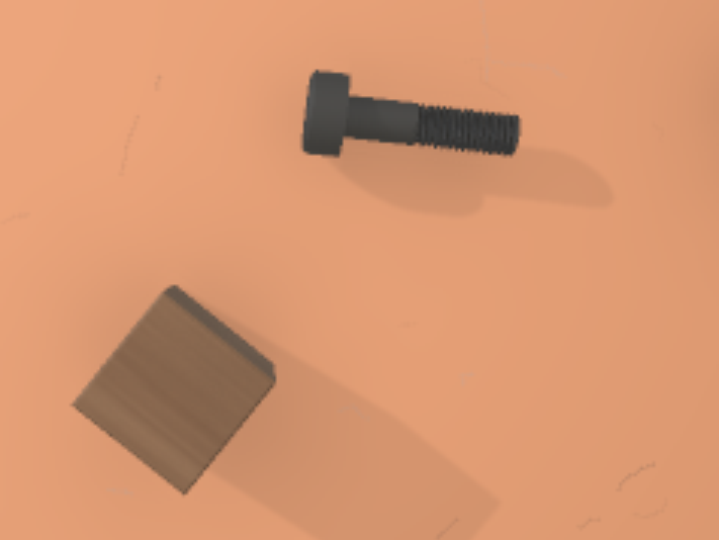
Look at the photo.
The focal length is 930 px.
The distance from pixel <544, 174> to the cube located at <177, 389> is 10.2 centimetres.
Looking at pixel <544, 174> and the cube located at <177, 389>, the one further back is pixel <544, 174>.
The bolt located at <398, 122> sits 21.1 centimetres from the camera.
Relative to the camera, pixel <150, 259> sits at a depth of 22.0 centimetres.
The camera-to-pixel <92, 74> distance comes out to 21.7 centimetres.
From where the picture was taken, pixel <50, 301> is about 21.8 centimetres away.
